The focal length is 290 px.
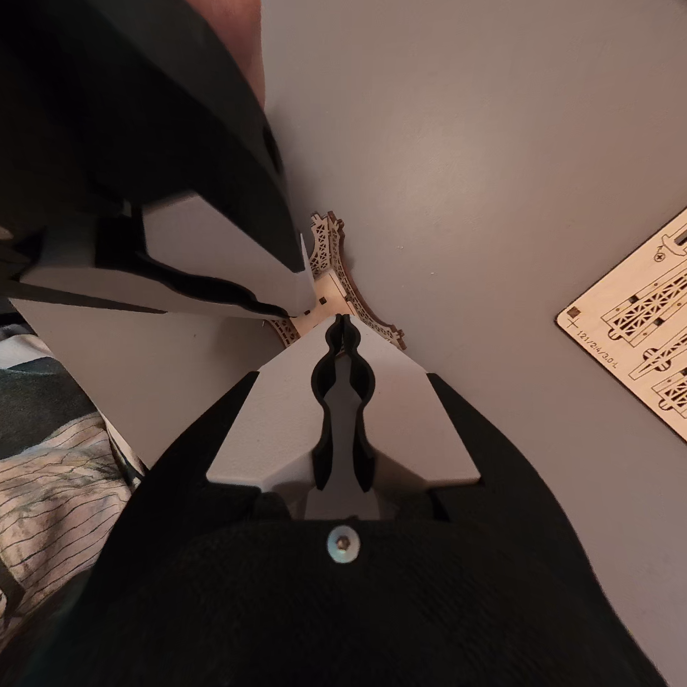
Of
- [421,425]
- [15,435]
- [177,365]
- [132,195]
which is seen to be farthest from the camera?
[15,435]

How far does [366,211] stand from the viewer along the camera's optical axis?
153 millimetres

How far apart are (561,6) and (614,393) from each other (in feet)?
0.557

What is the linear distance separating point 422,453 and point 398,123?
0.154 metres

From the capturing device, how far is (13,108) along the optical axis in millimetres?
33

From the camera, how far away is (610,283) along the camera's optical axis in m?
0.130

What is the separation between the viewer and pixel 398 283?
0.155 metres

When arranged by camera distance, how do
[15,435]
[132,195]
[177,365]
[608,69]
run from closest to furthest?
[132,195] → [608,69] → [177,365] → [15,435]

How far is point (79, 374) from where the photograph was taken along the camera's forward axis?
0.222 m

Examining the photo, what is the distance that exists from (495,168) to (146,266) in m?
0.150

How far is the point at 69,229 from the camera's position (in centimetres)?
7.0

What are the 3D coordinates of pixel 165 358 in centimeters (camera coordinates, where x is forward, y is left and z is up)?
(20.0, 12.3, -1.1)

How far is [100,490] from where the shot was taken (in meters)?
0.249

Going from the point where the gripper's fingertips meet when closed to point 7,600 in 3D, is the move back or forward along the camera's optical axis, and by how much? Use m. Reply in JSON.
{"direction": "forward", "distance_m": 0.048}

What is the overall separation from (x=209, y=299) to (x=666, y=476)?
0.220 meters

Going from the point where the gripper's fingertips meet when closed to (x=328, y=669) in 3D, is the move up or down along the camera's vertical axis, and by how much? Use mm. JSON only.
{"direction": "down", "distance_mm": 57}

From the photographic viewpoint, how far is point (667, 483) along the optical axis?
5.43 inches

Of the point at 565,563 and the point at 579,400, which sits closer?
the point at 565,563

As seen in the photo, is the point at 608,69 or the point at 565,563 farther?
the point at 608,69

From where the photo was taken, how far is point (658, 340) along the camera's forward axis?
129mm

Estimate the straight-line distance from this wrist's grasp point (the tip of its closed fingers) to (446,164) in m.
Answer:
0.089

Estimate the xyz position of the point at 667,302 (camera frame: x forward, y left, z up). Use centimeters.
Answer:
(12.6, -14.2, 1.8)

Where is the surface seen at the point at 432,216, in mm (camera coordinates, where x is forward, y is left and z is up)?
(145, -45, 64)

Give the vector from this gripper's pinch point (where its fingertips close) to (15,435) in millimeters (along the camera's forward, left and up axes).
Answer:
(83, 268, -90)

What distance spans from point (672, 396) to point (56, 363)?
46.9cm

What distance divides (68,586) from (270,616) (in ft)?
1.092

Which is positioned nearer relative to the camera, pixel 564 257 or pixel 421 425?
pixel 421 425
